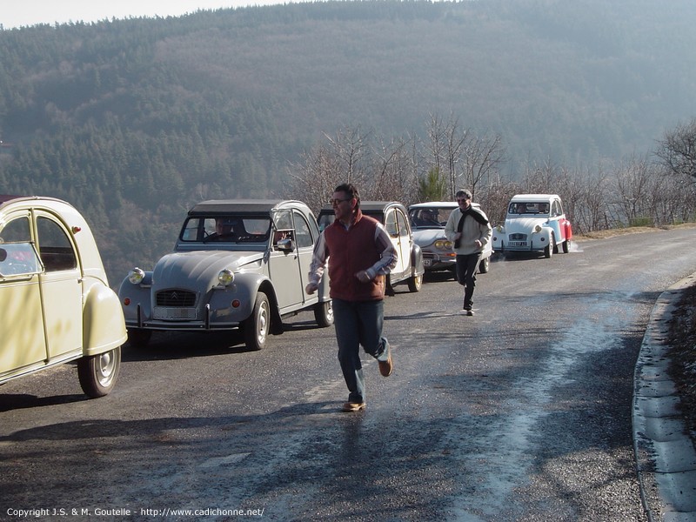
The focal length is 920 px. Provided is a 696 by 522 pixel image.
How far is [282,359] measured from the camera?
10.1 metres

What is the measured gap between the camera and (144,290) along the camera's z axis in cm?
1109

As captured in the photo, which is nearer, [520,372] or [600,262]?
[520,372]

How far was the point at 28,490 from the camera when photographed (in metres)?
5.28

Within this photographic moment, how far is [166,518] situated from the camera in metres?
4.85

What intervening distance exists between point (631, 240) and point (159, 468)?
105 feet

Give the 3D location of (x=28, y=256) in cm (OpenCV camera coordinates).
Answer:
(-250, -4, 719)

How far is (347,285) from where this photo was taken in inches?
291

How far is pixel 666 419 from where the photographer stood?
7184 mm

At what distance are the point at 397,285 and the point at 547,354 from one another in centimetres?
915

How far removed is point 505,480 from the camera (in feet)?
18.3

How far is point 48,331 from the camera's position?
7.20 m

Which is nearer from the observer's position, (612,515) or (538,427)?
(612,515)

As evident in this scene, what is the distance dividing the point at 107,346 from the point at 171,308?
9.21 feet

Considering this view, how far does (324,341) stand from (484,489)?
618 centimetres

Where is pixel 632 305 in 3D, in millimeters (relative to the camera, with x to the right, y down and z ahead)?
(4663, 736, 15086)

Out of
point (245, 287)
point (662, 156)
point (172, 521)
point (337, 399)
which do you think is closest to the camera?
point (172, 521)

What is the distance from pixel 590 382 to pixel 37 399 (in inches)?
200

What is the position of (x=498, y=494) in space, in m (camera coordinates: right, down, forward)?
(0.87, 1.35, 5.31)

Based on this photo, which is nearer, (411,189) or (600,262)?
(600,262)

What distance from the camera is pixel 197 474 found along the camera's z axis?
18.5 ft

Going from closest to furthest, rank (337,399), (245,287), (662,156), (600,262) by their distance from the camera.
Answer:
(337,399) < (245,287) < (600,262) < (662,156)

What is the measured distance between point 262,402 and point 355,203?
1.90 metres
